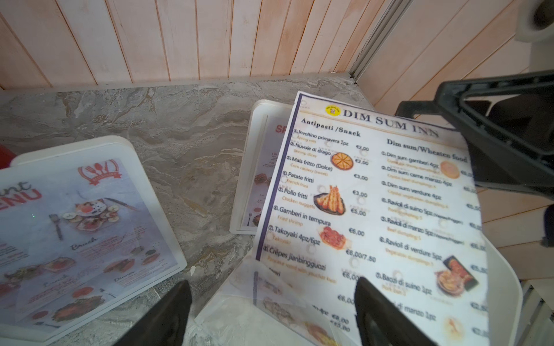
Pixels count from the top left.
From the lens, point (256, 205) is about 27.9 cm away.
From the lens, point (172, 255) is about 24.2 cm away.
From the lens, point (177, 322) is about 8.1 cm away.
